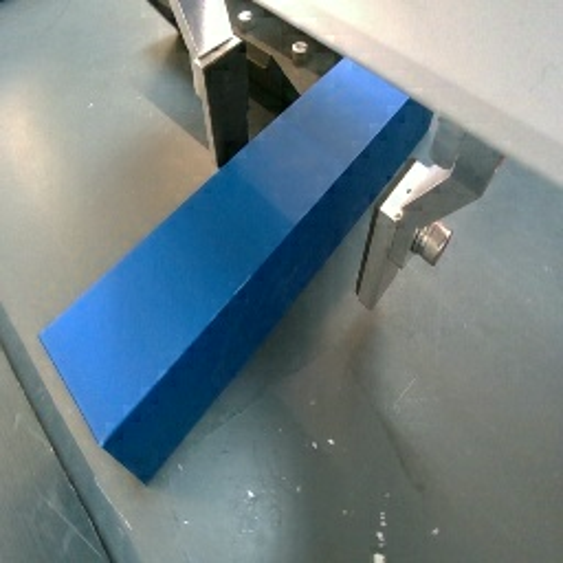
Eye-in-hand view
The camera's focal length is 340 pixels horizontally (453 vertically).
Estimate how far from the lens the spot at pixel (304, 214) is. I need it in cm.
Maybe 12.4 cm.
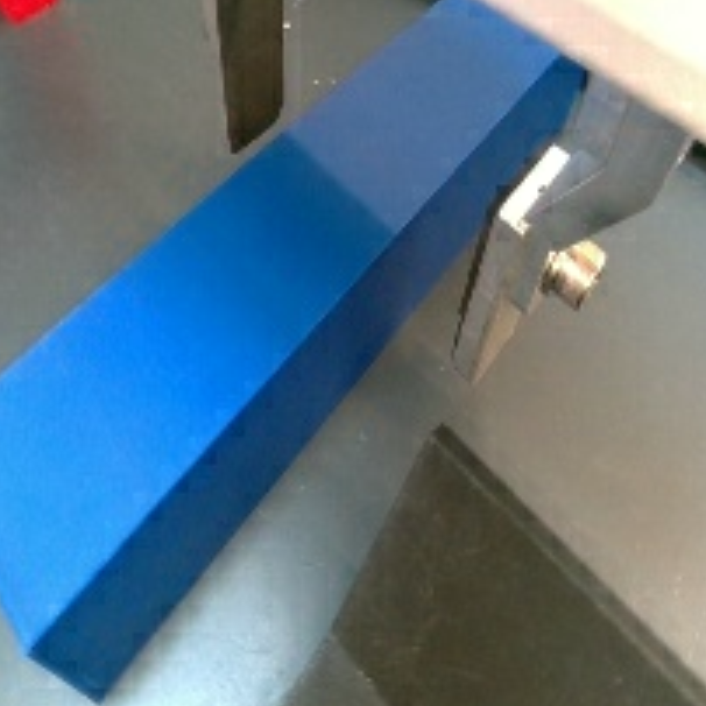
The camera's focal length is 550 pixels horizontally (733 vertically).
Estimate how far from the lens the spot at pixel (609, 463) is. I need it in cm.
Maybe 14.5 cm.
